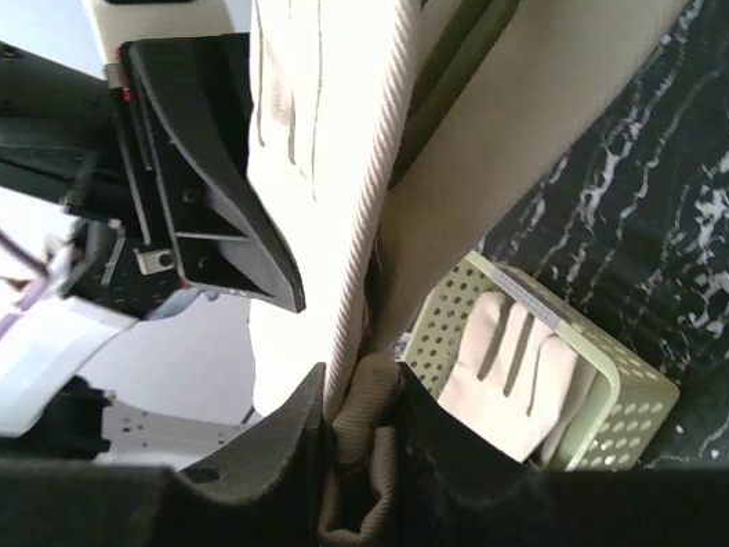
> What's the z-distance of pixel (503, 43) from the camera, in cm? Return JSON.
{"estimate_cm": 10.3}
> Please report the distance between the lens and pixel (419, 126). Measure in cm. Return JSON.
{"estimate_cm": 11.3}
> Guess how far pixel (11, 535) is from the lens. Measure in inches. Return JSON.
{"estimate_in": 1.2}
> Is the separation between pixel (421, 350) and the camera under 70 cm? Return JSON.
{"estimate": true}
